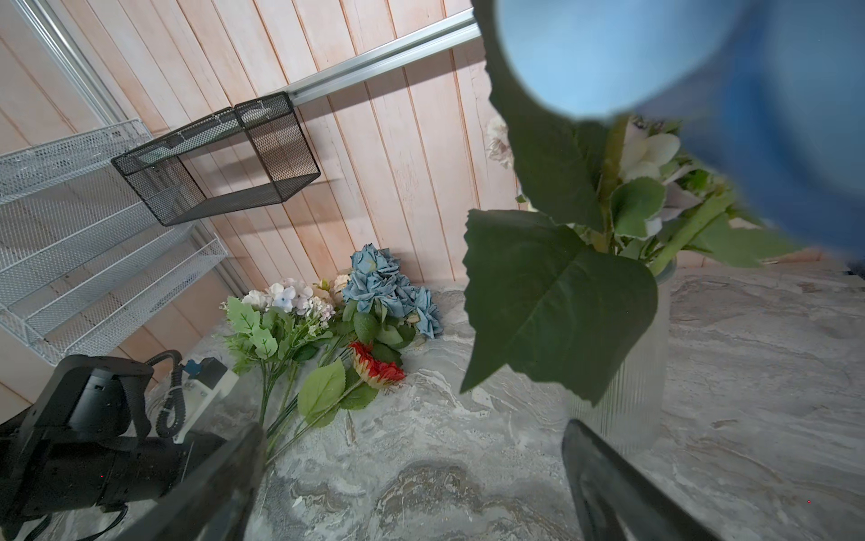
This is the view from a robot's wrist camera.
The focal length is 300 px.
### In a horizontally flipped copy of this photo, which side would the broad leaf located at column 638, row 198 be on compared with the red bloom, left or right?
left

### Does nudging the red bloom on its right side, as the camera sees it, move it closer or farther, relative to the vase?
farther

### Moving at the same steady speed straight from the camera, which could the gripper reach last, the red bloom or the broad leaf?
the red bloom

### Which side of the vase would you tap to send it away from the middle of the picture, right or left?
left

### Flicking between left and right images of a stereo camera here, which would appear to jump less: the red bloom or the broad leaf?
the red bloom

